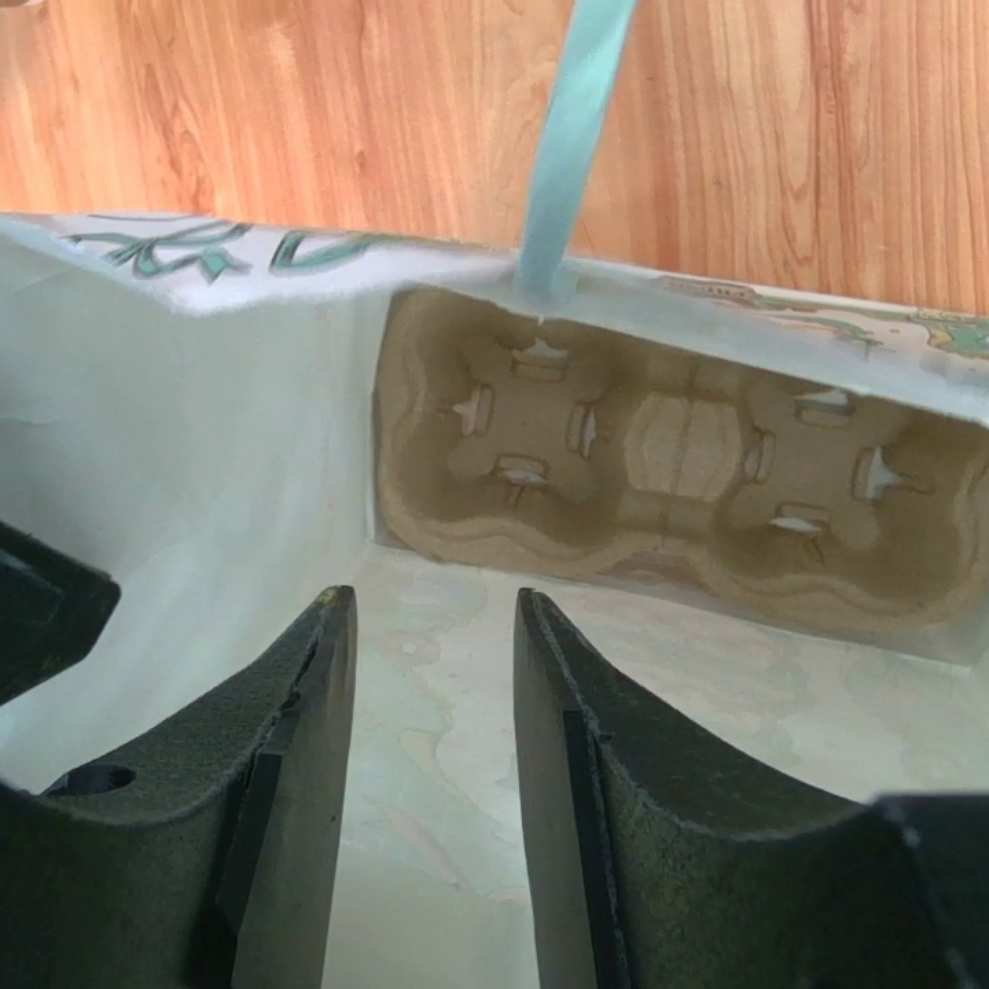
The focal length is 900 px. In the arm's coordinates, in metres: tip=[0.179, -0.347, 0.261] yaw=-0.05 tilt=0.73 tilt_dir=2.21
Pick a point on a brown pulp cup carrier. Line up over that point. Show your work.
Brown pulp cup carrier: at (684, 464)
Where the gripper would land: (710, 405)
Offset right in the image ≈ -0.006 m
Offset up in the image ≈ -0.020 m
Image right, in the arm's axes = (cos(yaw), sin(yaw)) = (cos(-0.05), sin(-0.05)) = (0.999, -0.050)
Image up, in the arm's axes = (-sin(yaw), cos(yaw)) = (0.050, 0.999)
Move = offset right * image right + offset up * image up = -0.006 * (0.999, -0.050) + (-0.020) * (0.050, 0.999) = (-0.007, -0.020) m
New position = tip + move = (0.179, -0.347) + (-0.007, -0.020) = (0.172, -0.367) m
Length of the move = sqrt((-0.007)^2 + (-0.020)^2) = 0.021 m
Lined up before moving (within 0.02 m)? 0.021 >= 0.02, so no
